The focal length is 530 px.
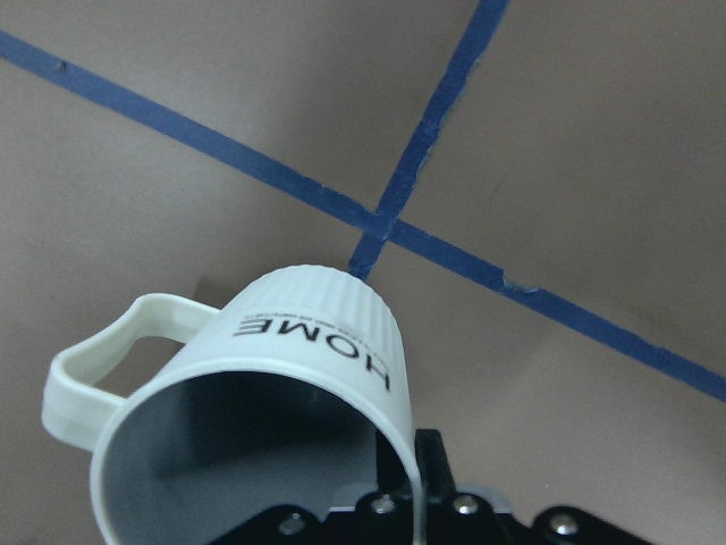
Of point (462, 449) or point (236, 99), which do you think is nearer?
point (236, 99)

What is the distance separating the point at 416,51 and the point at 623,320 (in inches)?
5.36

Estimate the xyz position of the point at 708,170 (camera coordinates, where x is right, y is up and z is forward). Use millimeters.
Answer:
(131, 40, 200)

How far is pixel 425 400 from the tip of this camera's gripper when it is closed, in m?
0.074

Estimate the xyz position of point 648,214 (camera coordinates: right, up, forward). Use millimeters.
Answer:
(110, 24, 205)

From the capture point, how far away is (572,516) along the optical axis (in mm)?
105

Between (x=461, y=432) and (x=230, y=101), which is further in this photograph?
(x=461, y=432)

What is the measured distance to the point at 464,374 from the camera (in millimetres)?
228

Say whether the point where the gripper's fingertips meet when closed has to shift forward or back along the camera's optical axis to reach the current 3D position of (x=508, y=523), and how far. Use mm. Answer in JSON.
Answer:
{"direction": "back", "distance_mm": 48}

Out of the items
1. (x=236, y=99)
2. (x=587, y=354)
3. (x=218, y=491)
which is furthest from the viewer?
(x=587, y=354)

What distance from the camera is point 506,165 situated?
203 mm

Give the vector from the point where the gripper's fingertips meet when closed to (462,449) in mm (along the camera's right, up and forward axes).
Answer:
(31, -22, 78)

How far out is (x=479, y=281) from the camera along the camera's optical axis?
216 mm

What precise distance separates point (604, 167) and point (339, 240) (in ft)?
0.348

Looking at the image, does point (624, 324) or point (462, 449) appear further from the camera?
point (462, 449)

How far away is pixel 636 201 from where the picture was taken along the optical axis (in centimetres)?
20.4

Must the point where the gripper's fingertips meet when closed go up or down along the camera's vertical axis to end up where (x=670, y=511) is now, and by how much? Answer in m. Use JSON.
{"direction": "down", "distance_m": 0.052}

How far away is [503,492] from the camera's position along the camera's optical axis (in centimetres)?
24.4

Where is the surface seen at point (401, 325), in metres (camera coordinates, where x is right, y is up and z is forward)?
(0.015, -0.021, 0.223)

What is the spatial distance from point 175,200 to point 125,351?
0.066m

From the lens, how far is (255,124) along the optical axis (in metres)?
0.203

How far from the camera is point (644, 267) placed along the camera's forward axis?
21.1 cm

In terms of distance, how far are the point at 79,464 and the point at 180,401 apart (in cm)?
11.9

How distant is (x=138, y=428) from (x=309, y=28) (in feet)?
0.482

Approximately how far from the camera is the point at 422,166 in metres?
0.205

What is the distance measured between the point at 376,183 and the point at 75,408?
0.127 metres

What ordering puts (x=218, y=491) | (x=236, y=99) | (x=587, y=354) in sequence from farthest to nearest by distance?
1. (x=587, y=354)
2. (x=236, y=99)
3. (x=218, y=491)
